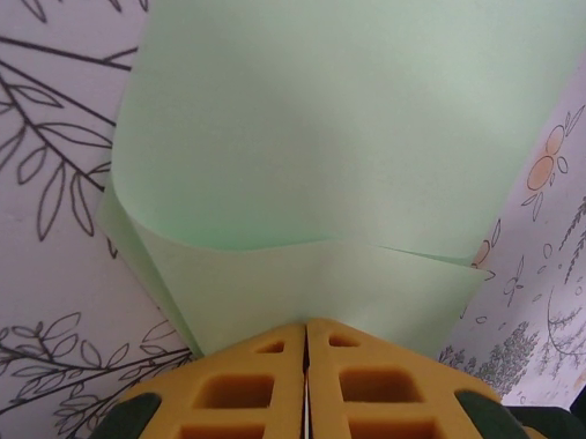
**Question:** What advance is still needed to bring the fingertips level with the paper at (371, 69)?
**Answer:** 8 mm

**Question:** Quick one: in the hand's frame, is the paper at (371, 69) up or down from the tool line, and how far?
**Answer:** up by 54 mm

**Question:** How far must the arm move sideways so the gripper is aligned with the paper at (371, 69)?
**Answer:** right by 11 mm

